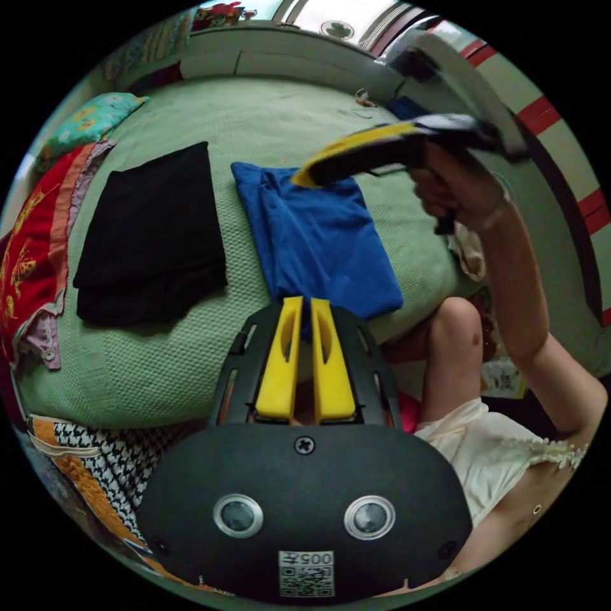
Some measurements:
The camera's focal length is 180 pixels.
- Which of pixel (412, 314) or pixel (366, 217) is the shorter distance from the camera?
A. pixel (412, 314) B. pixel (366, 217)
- B.
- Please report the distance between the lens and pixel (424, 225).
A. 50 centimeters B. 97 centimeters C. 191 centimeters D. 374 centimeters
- A.
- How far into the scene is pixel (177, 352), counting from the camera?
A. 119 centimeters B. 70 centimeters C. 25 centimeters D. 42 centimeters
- C.
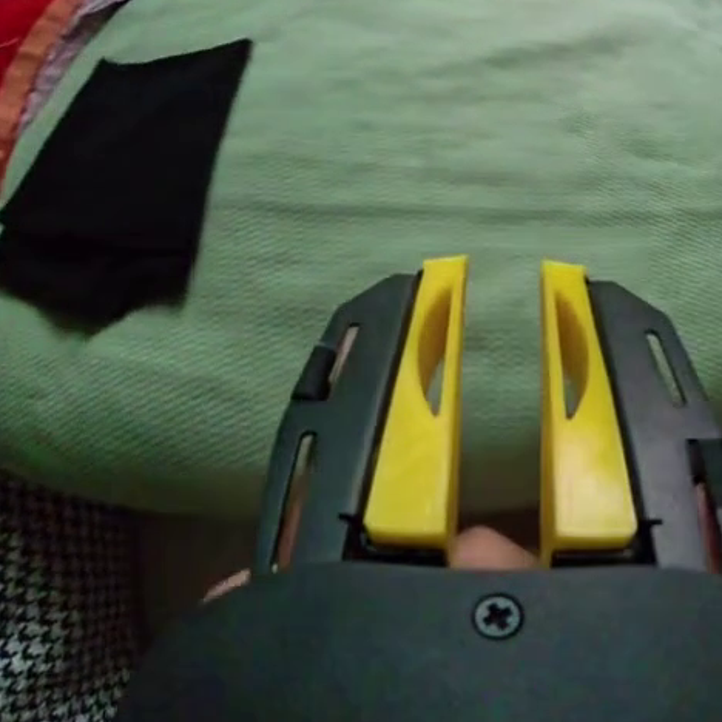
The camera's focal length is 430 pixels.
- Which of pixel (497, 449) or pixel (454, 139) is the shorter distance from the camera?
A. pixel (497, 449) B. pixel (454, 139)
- A.
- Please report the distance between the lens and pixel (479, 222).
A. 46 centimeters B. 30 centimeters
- A.
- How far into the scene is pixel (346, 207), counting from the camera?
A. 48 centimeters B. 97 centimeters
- A.
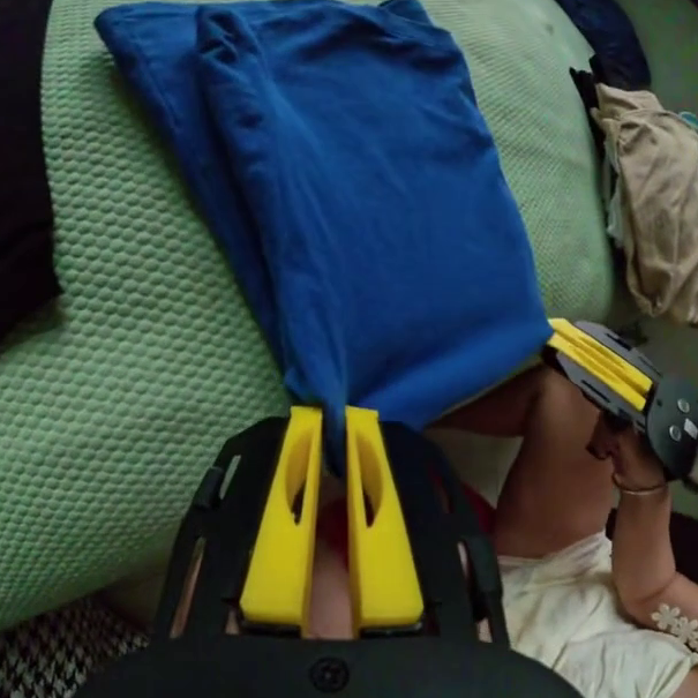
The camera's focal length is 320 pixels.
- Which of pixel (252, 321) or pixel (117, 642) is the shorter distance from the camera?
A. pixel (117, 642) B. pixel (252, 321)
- B.
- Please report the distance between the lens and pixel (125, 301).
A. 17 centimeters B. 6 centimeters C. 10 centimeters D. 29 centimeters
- A.
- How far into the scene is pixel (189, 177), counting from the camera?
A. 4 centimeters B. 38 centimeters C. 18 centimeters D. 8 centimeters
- C.
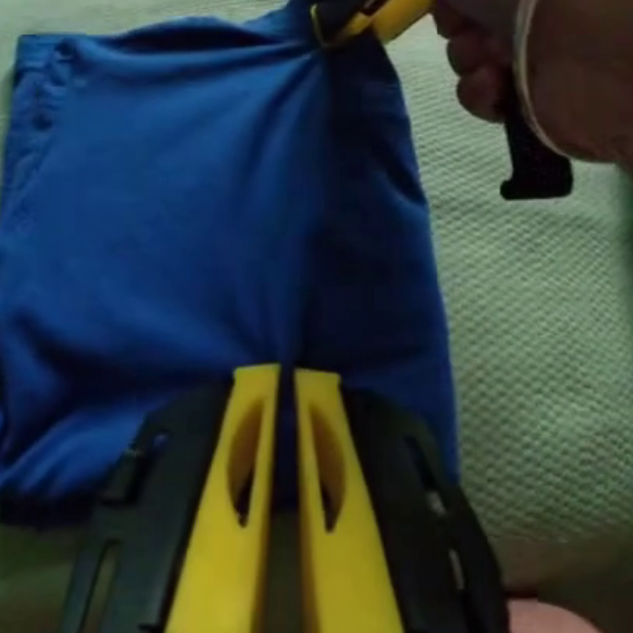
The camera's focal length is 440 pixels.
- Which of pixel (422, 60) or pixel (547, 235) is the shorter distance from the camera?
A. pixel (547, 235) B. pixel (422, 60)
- A.
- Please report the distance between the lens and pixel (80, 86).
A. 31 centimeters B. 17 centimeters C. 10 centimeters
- A.
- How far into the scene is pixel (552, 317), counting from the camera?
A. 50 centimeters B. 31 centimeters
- B.
